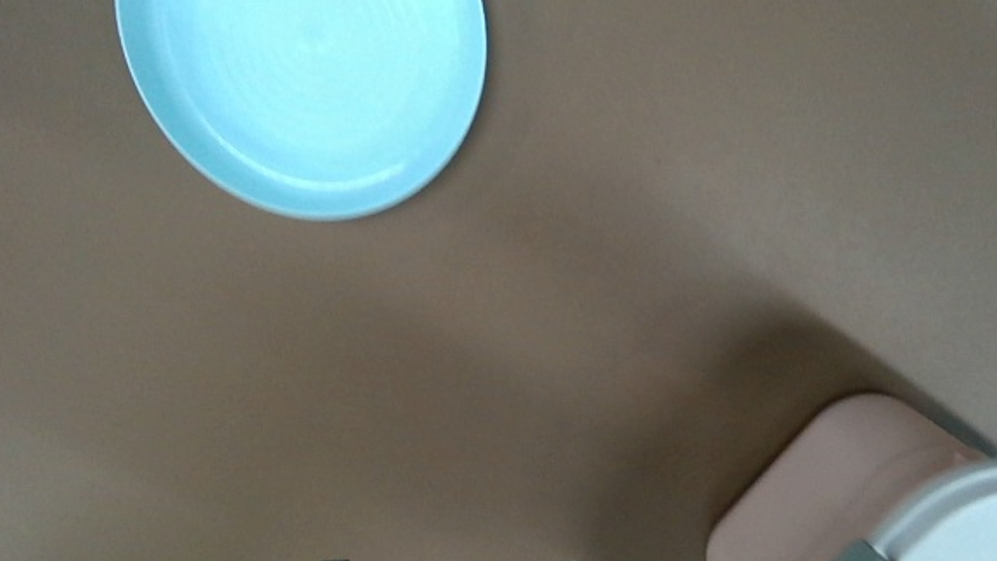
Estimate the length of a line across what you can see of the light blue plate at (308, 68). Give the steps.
Physical span ~ 18.1 cm
Edges: (134, 78), (483, 78)
Apparent span = 483 - 134 = 349 px
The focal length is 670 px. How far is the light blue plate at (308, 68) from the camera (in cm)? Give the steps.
Depth = focal length * physical span / apparent span = 670 * 18.1 / 349 = 34.7 cm
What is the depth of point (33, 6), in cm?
34.2
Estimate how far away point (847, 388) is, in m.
0.483
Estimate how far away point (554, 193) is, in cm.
40.6
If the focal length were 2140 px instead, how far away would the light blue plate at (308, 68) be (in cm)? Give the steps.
Depth = focal length * physical span / apparent span = 2140 * 18.1 / 349 = 111.0 cm
